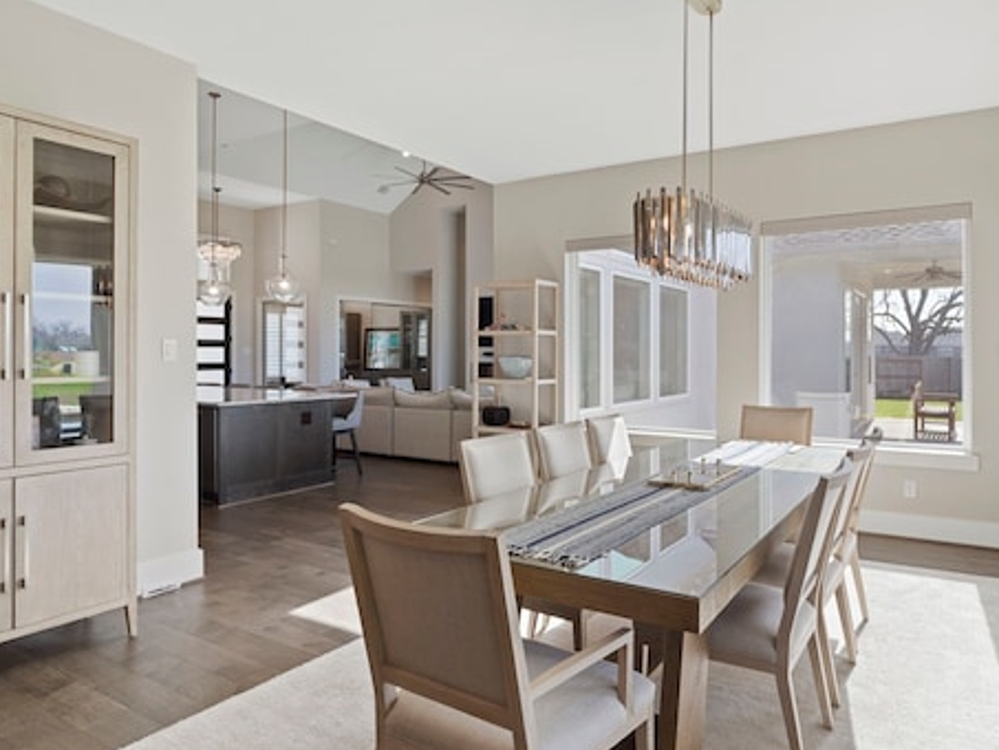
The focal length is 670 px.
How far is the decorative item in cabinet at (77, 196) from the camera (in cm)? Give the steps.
Endpoints: (33, 188), (112, 201)
True size ≈ 33.8 cm
Size in the image = sqrt((112 - 33)^2 + (201 - 188)^2) = 80 px
Depth = focal length * true size / size in the image = 670 * 33.8 / 80 = 283.1 cm
